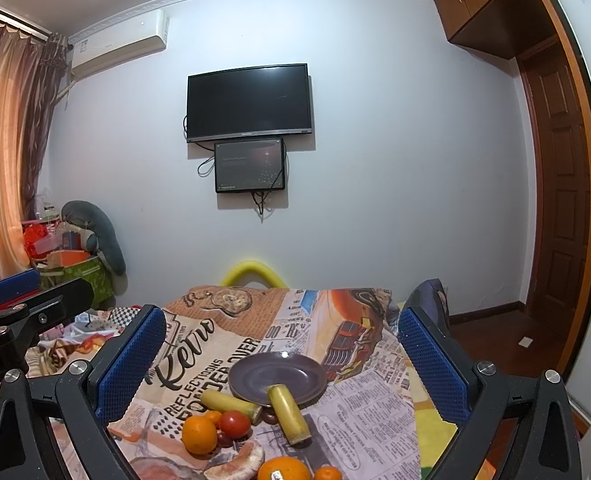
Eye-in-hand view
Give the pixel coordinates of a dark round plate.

<277, 377>

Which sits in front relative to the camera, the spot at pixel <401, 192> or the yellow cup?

There isn't a yellow cup in this view.

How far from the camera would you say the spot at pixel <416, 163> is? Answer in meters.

1.53 m

